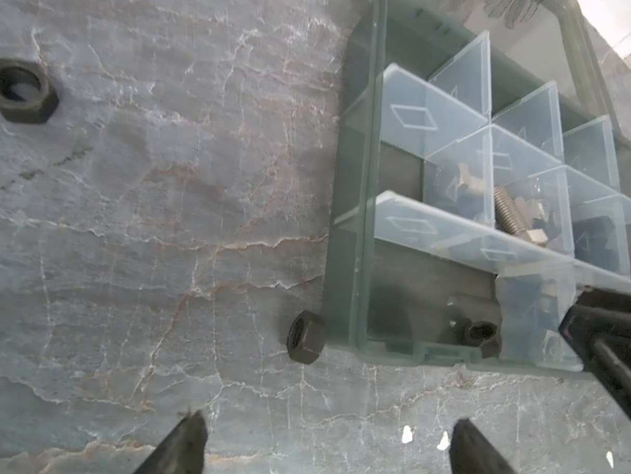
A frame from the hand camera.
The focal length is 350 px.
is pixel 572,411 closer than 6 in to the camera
nope
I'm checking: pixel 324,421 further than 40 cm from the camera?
nope
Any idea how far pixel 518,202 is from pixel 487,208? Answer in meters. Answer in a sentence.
Pixel 518,202 and pixel 487,208 sit about 0.085 m from each other.
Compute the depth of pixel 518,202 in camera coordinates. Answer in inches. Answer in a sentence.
Measured from the camera, pixel 518,202 is 9.9 in away.
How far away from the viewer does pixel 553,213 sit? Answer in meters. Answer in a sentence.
The range from the camera to pixel 553,213 is 0.226 m.
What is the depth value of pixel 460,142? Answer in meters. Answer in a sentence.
The camera sees pixel 460,142 at a depth of 0.215 m.
